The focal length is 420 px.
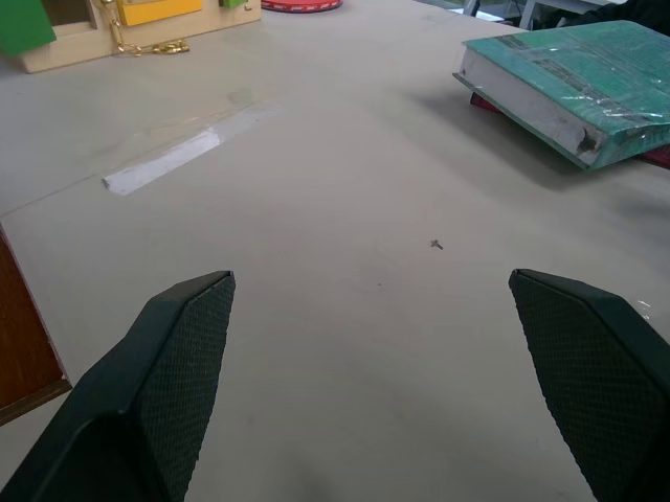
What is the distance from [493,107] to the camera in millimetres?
366

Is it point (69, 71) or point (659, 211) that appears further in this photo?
point (69, 71)

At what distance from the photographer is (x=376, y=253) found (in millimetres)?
223

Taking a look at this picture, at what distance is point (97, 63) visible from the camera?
377mm

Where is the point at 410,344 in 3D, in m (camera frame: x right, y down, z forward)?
(0.033, 0.040, 0.180)

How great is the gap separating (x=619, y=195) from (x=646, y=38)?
0.674 ft

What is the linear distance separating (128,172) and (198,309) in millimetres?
211

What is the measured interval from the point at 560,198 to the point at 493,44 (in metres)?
0.16

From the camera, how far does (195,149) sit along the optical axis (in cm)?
27.6

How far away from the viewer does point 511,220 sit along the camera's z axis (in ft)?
0.85

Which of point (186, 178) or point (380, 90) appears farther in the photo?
point (380, 90)

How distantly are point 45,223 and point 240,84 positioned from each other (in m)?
0.21

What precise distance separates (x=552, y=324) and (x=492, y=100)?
0.30m

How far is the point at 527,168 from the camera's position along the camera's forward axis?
1.006 feet

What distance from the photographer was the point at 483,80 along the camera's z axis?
1.110 ft

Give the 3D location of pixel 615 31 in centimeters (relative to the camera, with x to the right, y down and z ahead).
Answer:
(26.8, -21.3, 38.9)

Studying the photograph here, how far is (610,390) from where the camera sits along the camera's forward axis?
0.07 metres

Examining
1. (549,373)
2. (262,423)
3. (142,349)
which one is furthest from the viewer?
(262,423)

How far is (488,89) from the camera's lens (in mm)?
336

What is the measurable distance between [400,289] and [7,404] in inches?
6.53

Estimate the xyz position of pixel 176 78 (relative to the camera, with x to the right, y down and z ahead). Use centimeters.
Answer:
(-14.2, -15.6, 36.3)

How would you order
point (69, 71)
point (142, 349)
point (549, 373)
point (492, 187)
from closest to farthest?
point (142, 349)
point (549, 373)
point (492, 187)
point (69, 71)

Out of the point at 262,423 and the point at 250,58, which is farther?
the point at 250,58
